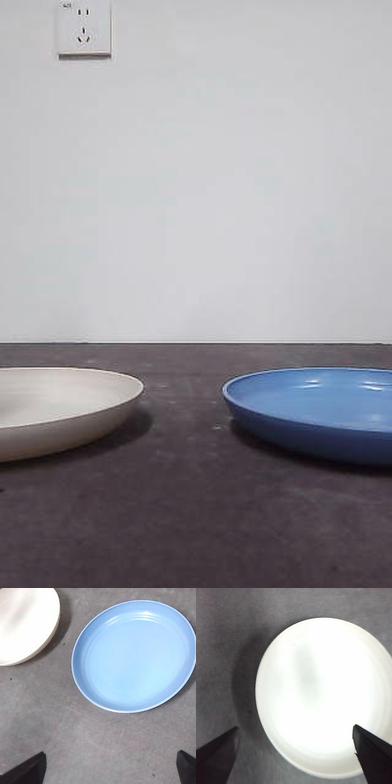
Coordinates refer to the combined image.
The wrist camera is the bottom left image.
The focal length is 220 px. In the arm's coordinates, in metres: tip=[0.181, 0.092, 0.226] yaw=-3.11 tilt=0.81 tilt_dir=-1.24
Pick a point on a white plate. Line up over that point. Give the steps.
White plate: pixel (14, 625)
Spot straight below the gripper: (155, 782)
Error right in the picture ≈ -0.264 m
Error up in the picture ≈ 0.310 m
Picture right, in the arm's axes = (cos(yaw), sin(yaw)) = (cos(-3.11), sin(-3.11)) = (-1.000, -0.032)
Picture up, in the arm's axes = (-sin(yaw), cos(yaw)) = (0.032, -1.000)
Move = error right · picture right + error up · picture up = -0.264 · (-1.000, -0.032) + 0.310 · (0.032, -1.000) = (0.274, -0.302) m
New position = tip + move = (0.181, 0.092) + (0.274, -0.302) = (0.455, -0.210) m
Length of the move = √(0.274² + (-0.302)²) = 0.408 m
Already lined up (within 0.02 m)? 0.408 ≥ 0.02, so no
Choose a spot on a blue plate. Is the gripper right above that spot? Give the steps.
Blue plate: pixel (135, 653)
Spot straight below the gripper: (155, 782)
Error right in the picture ≈ -0.018 m
Error up in the picture ≈ 0.203 m
Picture right, in the arm's axes = (cos(yaw), sin(yaw)) = (cos(-3.11), sin(-3.11)) = (-1.000, -0.032)
Picture up, in the arm's axes = (-sin(yaw), cos(yaw)) = (0.032, -1.000)
Move = error right · picture right + error up · picture up = -0.018 · (-1.000, -0.032) + 0.203 · (0.032, -1.000) = (0.024, -0.202) m
New position = tip + move = (0.181, 0.092) + (0.024, -0.202) = (0.205, -0.110) m
Length of the move = √(0.024² + (-0.202)²) = 0.203 m
Lined up (within 0.02 m)? 0.203 ≥ 0.02, so no
